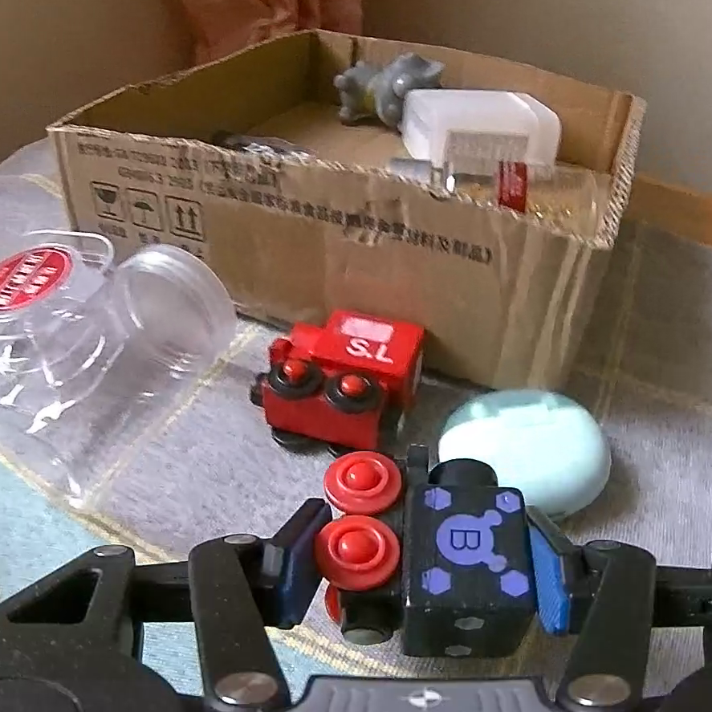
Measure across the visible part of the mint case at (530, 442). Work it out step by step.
Actual span ≈ 5.8 cm
Edge pixels: (459, 405), (607, 482)
Span in pixels = √((607 − 459)² + (482 − 405)²) = 167 px
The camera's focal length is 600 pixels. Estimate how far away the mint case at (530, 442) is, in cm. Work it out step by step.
Depth = focal length × actual span / span in pixels = 600 × 5.8 / 167 = 20.8 cm
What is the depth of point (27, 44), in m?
0.491
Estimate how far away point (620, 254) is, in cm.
32.9
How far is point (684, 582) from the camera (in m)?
0.090
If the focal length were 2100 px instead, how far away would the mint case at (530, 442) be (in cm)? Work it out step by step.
Depth = focal length × actual span / span in pixels = 2100 × 5.8 / 167 = 72.9 cm
